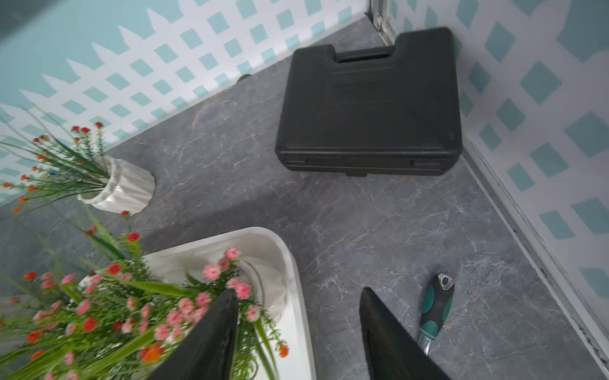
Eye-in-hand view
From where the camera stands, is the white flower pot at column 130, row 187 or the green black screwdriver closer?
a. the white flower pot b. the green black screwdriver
b

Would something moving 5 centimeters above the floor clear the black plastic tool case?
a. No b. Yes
a

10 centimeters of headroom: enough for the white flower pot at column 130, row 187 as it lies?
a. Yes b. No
a

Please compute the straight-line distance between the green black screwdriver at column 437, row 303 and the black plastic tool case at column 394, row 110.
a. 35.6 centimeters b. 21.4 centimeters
b

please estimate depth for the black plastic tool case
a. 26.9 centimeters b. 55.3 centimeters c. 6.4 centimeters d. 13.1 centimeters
a

